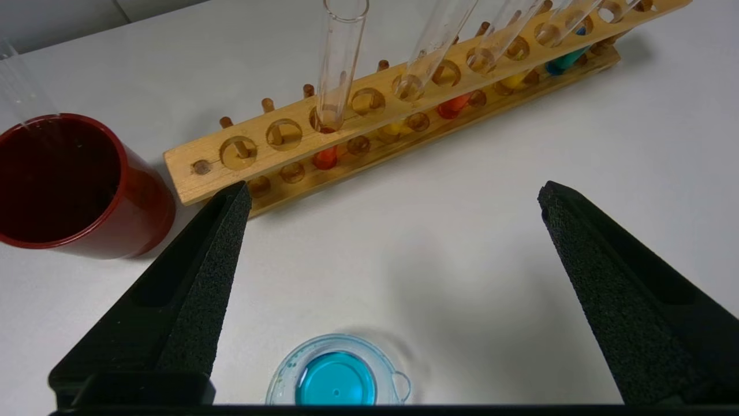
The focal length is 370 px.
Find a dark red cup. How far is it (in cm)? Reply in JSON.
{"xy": [88, 201], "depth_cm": 28.4}
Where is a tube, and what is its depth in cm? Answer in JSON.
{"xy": [435, 29], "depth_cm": 19.2}
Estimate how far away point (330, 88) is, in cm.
19.0
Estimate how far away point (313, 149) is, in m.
0.233
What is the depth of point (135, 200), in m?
0.230
